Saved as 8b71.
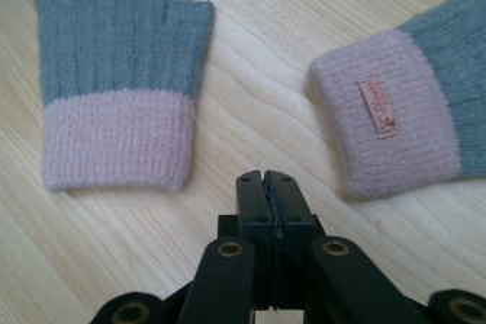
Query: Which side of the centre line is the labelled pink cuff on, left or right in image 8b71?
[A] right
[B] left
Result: A
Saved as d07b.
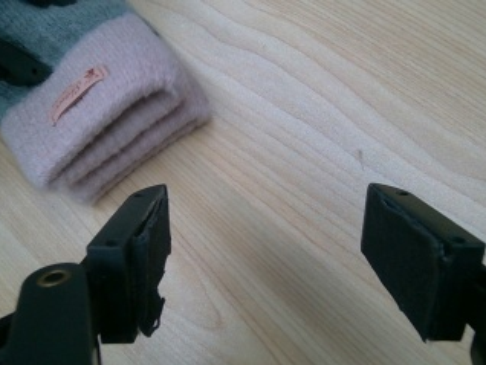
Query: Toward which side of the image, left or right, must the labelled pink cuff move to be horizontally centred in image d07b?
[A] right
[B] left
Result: A
